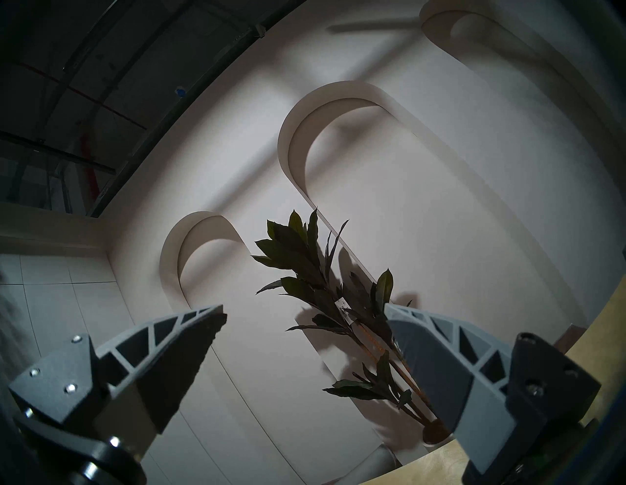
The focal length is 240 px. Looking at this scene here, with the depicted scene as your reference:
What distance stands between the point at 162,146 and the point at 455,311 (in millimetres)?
2510

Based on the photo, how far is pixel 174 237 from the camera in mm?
1825

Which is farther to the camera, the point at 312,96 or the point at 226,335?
the point at 226,335

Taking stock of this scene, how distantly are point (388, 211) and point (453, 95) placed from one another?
77.5 centimetres

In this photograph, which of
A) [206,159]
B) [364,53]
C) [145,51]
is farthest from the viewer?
[145,51]

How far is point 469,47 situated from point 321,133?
1282 millimetres

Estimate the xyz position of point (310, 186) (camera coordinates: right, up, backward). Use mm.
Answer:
(23, 378, -1647)

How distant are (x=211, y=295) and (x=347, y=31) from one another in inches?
86.15

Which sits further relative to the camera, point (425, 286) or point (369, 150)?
point (369, 150)

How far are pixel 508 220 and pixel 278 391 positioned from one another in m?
1.782

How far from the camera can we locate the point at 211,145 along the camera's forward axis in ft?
5.634

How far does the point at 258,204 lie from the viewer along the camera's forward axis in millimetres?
1537

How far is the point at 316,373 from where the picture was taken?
1488 mm

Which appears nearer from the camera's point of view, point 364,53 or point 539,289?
point 539,289

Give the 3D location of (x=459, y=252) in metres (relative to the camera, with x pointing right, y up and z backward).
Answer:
(0.880, -0.064, -1.313)

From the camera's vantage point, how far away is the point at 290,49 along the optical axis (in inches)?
62.81

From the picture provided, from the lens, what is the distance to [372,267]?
146.9 centimetres

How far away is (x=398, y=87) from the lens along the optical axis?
132.2 cm

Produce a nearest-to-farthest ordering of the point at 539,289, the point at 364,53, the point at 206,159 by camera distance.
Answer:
the point at 539,289, the point at 364,53, the point at 206,159

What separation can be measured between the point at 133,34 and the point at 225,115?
209.7 centimetres

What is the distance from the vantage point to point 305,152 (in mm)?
1682

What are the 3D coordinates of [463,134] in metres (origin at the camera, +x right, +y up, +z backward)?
(0.850, 0.583, -1.186)

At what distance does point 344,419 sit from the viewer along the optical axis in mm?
1394
